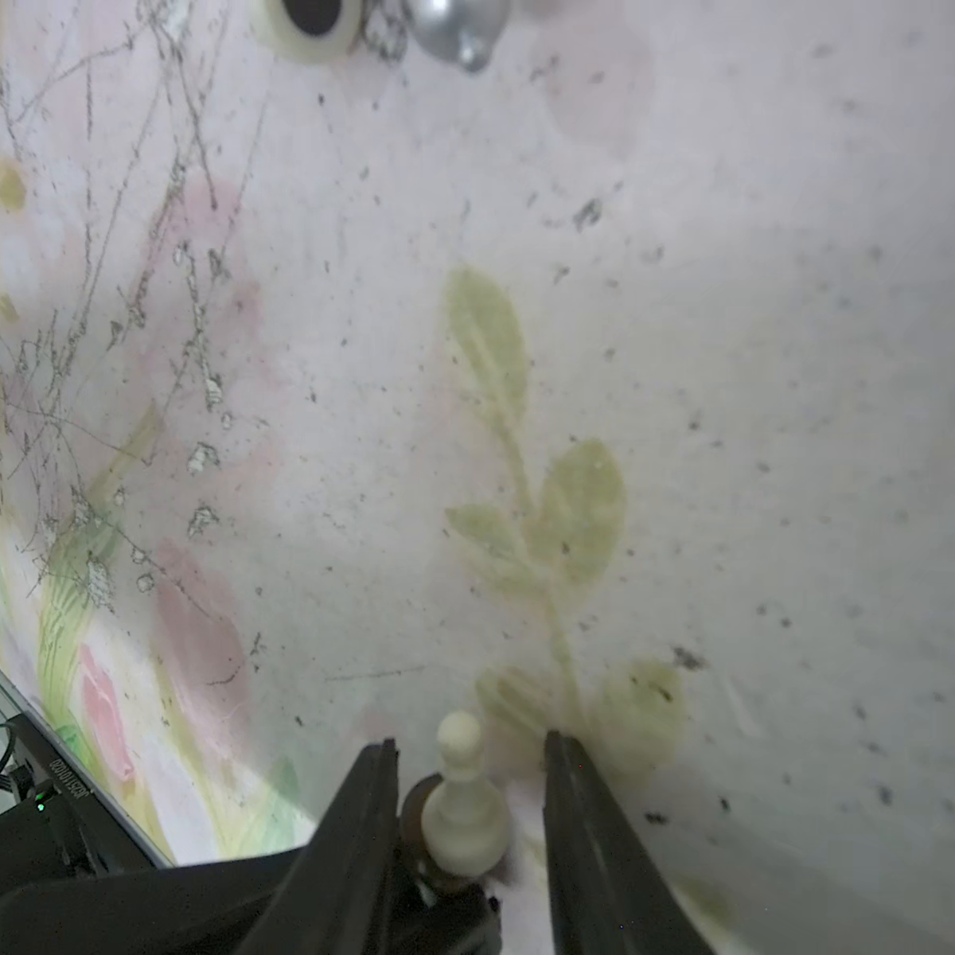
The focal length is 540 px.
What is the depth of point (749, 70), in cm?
6.0
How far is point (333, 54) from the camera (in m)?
0.088
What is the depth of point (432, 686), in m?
0.114
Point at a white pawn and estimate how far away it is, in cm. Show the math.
Position in the image: (468, 830)
Edge pixels: (466, 712), (466, 877)
Size in the image = 877 - 712 = 165 px
True size ≈ 3.0 cm
Distance from the camera = focal length × true size / size in the image = 540 × 3.0 / 165 = 9.8 cm
